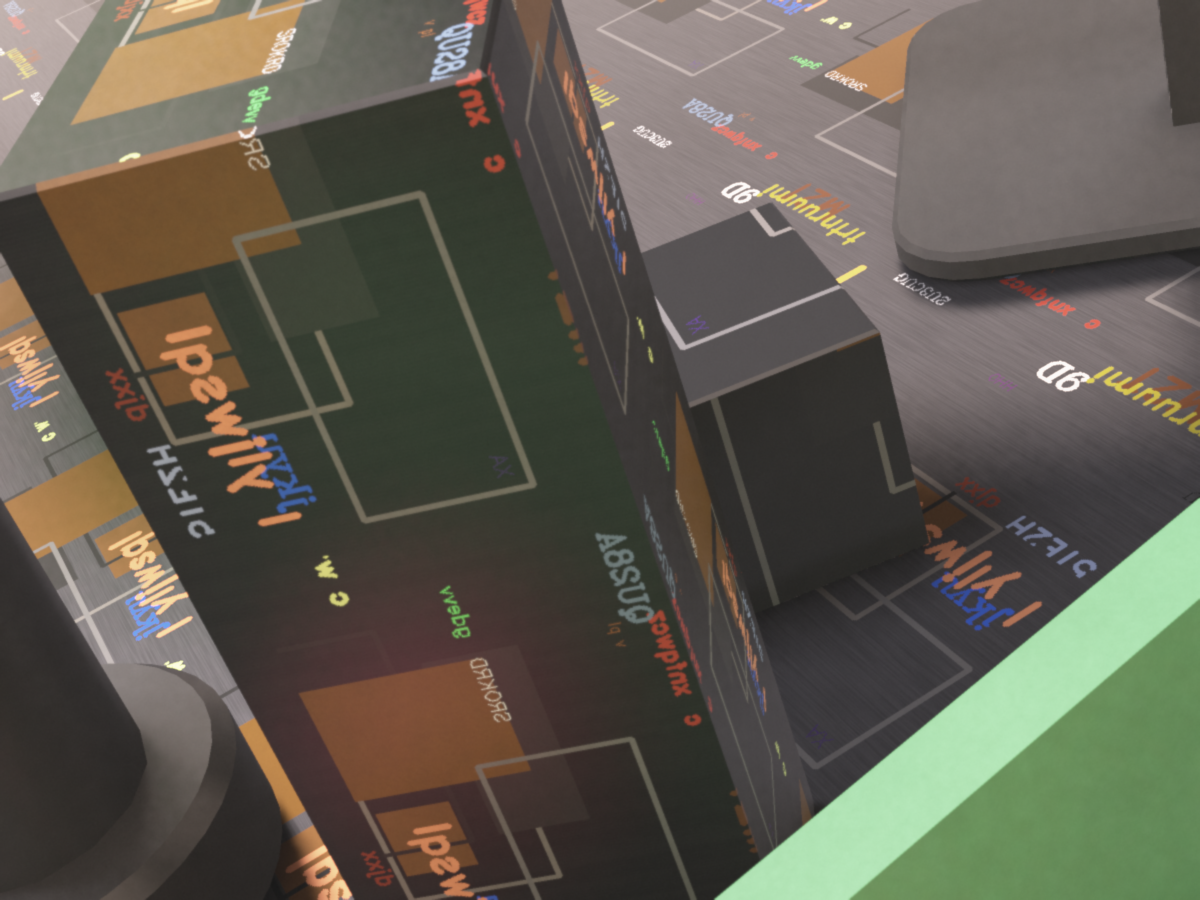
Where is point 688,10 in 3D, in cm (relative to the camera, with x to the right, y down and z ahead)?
(3.6, -17.6, 73.9)

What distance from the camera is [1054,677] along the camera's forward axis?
229mm

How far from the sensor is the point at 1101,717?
0.752 feet

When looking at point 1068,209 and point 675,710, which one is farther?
point 1068,209

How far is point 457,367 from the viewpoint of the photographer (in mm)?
243

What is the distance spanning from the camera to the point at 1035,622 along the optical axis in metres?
0.410

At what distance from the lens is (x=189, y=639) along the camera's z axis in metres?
0.495

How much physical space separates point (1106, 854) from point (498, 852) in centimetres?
10.2

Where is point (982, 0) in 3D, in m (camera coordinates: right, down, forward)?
(0.134, -0.158, 0.647)

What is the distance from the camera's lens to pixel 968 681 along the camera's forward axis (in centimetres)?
40.1

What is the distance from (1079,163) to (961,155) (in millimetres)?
39

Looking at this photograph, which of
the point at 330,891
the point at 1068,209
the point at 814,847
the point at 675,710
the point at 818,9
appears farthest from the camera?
the point at 818,9

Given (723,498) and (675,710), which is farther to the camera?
(723,498)

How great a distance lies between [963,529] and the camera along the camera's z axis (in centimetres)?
44.1

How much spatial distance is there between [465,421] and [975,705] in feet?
0.250

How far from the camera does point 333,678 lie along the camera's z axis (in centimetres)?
27.7

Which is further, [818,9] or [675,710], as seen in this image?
[818,9]

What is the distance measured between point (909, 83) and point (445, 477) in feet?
1.311

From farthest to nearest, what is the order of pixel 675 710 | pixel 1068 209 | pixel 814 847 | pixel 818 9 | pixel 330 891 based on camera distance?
pixel 818 9 > pixel 1068 209 > pixel 330 891 > pixel 675 710 > pixel 814 847

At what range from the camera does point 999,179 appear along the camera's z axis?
54.6 cm

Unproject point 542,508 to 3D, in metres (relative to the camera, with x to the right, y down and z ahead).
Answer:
(-0.008, 0.008, 0.256)

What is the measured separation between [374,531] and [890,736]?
172 millimetres

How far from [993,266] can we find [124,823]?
280 millimetres
